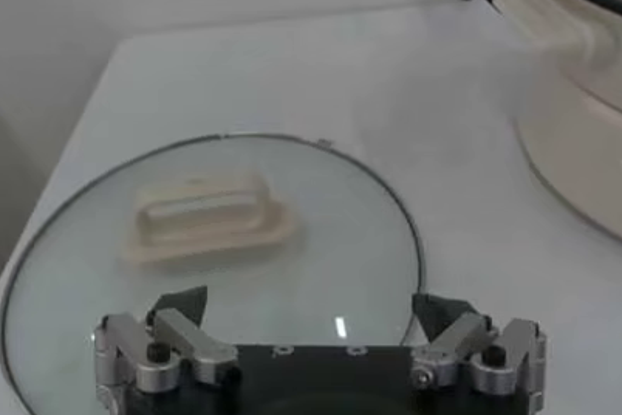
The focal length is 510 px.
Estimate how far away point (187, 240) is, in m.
0.328
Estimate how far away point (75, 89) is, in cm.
70.8
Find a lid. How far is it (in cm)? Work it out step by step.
Pixel: (317, 288)
Edge pixels: (2, 359), (396, 197)
Size in the image = √((396 − 2)² + (359 − 197)²) = 426 px
True size ≈ 28.8 cm
Distance from the camera = focal length × true size ÷ size in the image = 510 × 28.8 ÷ 426 = 34.5 cm
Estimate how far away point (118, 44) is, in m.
0.673
